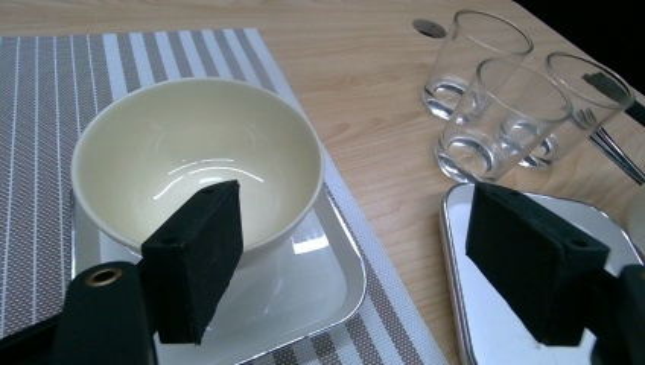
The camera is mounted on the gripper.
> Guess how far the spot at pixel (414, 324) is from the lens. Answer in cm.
Somewhere near 20.6 centimetres.
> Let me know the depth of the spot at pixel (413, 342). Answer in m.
I'd estimate 0.200 metres.
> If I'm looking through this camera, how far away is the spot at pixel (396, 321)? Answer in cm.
Close to 20.6 centimetres.
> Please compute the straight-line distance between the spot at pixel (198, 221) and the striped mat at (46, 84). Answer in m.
Just about 0.287 metres.
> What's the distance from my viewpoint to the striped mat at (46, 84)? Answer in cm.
Close to 26.5 centimetres.
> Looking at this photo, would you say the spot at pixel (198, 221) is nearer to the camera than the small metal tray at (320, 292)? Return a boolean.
True
